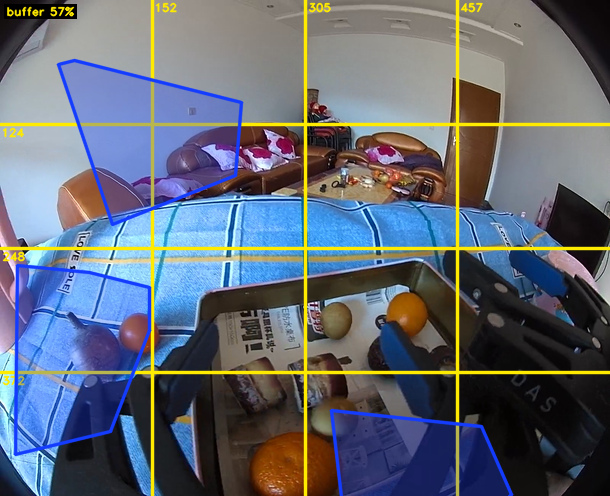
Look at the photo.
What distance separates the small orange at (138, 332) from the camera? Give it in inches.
around 5.8 in
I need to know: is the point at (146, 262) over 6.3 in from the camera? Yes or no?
yes
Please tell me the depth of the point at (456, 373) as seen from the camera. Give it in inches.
around 2.5 in
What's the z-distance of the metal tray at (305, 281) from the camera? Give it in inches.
around 7.1 in
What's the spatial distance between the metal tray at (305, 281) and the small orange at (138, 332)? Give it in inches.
around 5.6 in
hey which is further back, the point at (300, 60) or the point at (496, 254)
the point at (300, 60)
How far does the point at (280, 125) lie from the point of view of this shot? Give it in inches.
around 114.2 in
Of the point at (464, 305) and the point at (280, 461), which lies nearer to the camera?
the point at (280, 461)
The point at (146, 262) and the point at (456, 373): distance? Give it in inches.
around 10.8 in
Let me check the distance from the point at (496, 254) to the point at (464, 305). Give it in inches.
around 6.8 in
